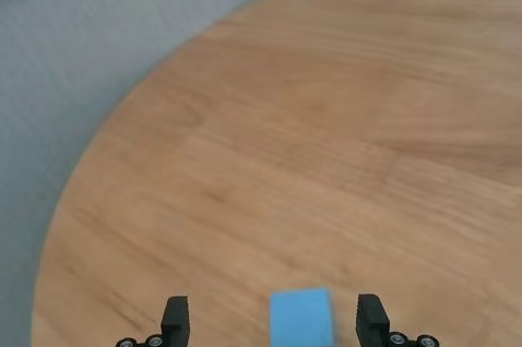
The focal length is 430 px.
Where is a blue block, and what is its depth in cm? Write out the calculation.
Pixel: (301, 328)
Endpoints: (270, 333), (333, 326)
Apparent size = sqrt((333 - 270)^2 + (333 - 326)^2) = 63 px
True size ≈ 3.0 cm
Distance from the camera = focal length * true size / apparent size = 430 * 3.0 / 63 = 20.5 cm
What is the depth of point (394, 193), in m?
0.275
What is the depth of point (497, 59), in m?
0.323
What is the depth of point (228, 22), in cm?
47.2
